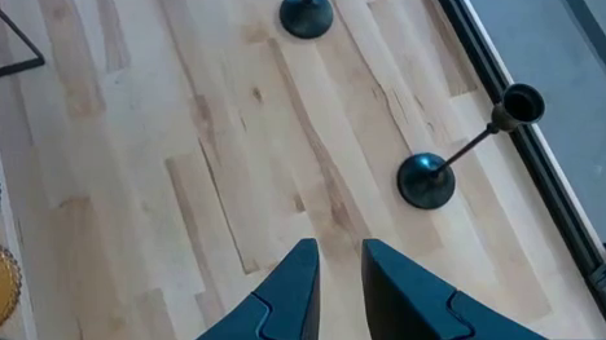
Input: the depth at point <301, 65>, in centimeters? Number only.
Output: 53.4
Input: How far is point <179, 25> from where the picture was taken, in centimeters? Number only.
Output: 54.1
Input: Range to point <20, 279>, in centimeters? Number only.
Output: 30.0
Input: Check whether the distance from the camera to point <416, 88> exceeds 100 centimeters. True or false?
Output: false
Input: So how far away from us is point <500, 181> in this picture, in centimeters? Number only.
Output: 50.2
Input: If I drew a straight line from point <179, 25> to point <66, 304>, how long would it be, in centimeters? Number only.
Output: 35.1
